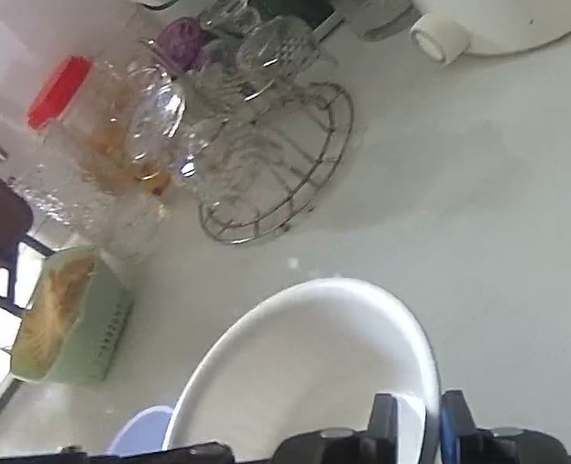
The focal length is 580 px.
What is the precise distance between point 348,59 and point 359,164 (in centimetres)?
14.2

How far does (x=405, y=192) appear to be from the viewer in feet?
1.28

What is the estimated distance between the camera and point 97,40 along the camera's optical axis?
60.4cm

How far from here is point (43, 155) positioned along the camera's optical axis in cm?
54.2

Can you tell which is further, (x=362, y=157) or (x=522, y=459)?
(x=362, y=157)

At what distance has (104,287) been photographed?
514 mm

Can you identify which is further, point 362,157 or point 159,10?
point 159,10

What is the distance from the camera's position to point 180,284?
20.20 inches

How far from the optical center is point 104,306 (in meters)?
0.51

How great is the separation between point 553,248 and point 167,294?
0.34 metres

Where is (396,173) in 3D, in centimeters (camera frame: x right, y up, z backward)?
(7.7, 4.2, -40.7)

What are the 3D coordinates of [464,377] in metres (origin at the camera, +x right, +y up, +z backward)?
(0.092, -0.076, -0.290)

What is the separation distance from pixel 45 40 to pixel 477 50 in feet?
1.51

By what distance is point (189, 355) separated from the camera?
17.91 inches

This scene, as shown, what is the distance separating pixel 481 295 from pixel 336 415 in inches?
6.05

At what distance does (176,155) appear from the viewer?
41.1cm

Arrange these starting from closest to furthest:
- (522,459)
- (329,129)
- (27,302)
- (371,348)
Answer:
(522,459) → (371,348) → (329,129) → (27,302)
